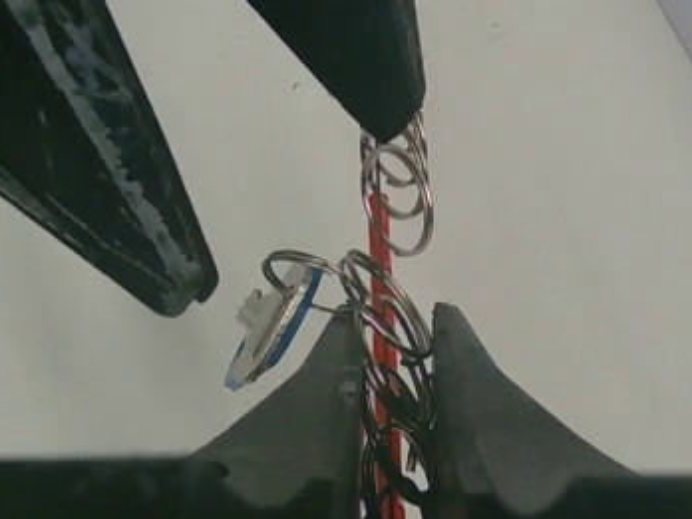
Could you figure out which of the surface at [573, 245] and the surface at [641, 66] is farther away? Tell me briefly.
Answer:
The farther one is the surface at [641, 66].
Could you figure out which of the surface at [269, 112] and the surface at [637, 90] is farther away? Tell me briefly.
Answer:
The farther one is the surface at [637, 90].
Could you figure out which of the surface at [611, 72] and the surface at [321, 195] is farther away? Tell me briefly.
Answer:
The farther one is the surface at [611, 72].
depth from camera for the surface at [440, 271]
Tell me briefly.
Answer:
I'd say 51.1 centimeters.
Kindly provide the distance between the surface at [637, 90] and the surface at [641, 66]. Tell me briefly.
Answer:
Somewhere around 3.3 centimeters.
